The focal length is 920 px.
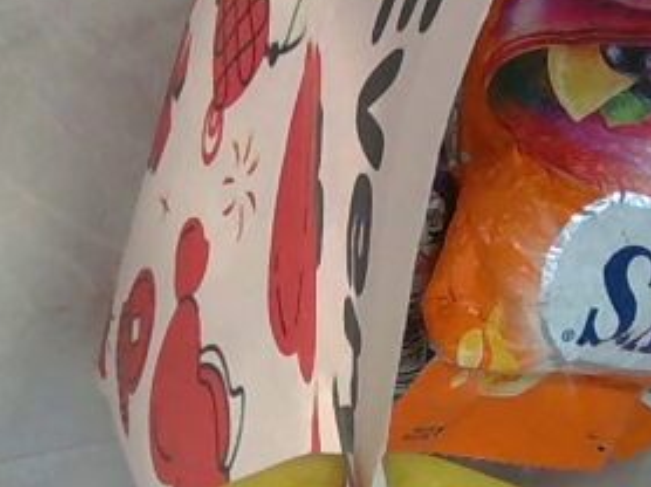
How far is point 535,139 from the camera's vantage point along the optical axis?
0.527 ft

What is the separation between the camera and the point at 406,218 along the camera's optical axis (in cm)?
8.7

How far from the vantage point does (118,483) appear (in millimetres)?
335

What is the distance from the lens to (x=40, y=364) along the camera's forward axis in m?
0.320

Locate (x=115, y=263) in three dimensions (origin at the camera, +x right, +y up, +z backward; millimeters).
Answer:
(-72, -6, -323)

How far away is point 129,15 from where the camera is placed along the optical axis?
31.2 cm

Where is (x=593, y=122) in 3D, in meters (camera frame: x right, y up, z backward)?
(0.049, 0.022, -0.164)

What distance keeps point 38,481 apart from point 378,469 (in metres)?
0.269

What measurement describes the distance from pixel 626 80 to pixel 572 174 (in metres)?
0.024

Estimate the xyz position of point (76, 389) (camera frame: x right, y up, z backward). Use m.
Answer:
(-0.085, -0.050, -0.325)

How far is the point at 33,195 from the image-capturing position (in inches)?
12.23

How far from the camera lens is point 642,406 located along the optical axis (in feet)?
0.684

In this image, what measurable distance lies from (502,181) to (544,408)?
0.178 ft

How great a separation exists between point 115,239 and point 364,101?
0.777 feet

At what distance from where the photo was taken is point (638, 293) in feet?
0.535

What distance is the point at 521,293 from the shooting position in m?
0.153
